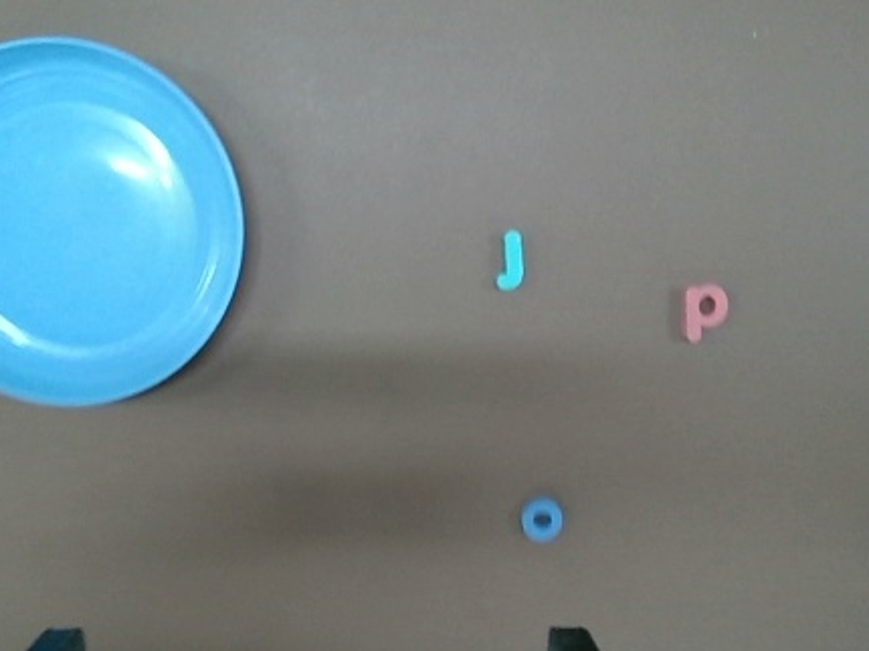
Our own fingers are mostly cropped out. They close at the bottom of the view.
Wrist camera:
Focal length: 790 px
What's the z-distance of the blue plate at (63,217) from the camera (cm)? Answer in JSON.
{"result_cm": 44.1}

hmm, the pink letter... left of my hand or right? Answer in JSON.
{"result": "right"}

How should I move, left or right, to get my gripper in line with the blue plate? Answer in JSON.
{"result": "left"}

Am I supposed to move up or down in my camera frame to point at the pink letter? Answer in JSON.
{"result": "up"}

Robot self-check: advance 70 centimetres in gripper direction; still short of the pink letter? Answer in JSON.
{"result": false}

